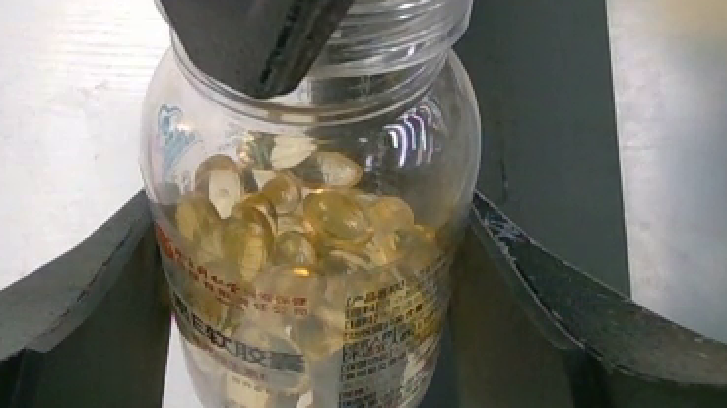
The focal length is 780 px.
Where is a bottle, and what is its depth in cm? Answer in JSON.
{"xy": [312, 204], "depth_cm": 10.1}
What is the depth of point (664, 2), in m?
0.439
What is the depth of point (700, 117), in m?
0.427
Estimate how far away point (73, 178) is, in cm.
35.7
